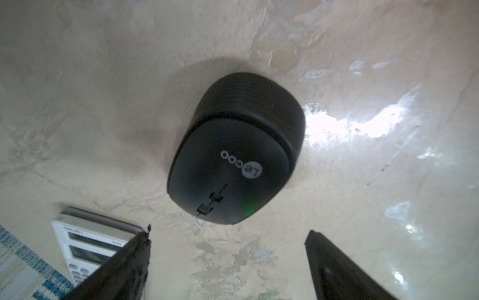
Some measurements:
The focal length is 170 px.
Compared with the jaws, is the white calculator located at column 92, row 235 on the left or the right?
Left
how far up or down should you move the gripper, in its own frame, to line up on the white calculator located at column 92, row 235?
4.3 centimeters down
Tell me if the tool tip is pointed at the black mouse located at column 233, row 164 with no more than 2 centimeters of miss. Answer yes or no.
No
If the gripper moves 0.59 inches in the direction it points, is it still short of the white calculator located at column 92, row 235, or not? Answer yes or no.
Yes
